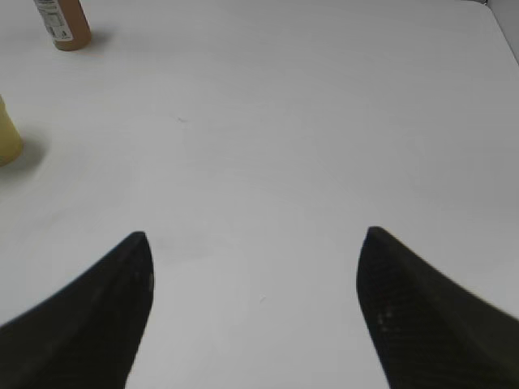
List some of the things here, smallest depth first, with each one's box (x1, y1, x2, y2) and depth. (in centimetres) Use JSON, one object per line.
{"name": "yellow bottle", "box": [0, 96, 23, 166], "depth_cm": 41.0}
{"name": "brown bottle", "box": [34, 0, 92, 51], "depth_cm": 50.2}

